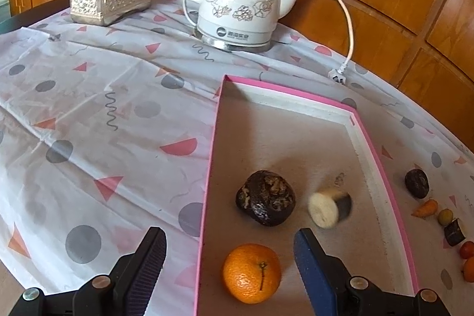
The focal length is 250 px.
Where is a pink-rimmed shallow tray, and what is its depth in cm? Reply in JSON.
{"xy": [303, 136], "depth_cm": 29.4}
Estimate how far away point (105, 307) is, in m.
0.061
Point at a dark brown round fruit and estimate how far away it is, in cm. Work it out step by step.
Position in the image: (266, 198)
Endpoints: (246, 181), (289, 215)
Apparent size = √((289 - 246)² + (215 - 181)²) = 55 px
True size ≈ 4.4 cm
Distance from the camera = focal length · true size / apparent size = 250 · 4.4 / 55 = 20.0 cm
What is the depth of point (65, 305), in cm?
5.9
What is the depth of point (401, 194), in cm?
28.1
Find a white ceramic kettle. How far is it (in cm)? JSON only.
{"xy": [241, 2], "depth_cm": 35.4}
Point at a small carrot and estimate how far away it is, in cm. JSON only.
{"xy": [429, 207], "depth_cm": 26.2}
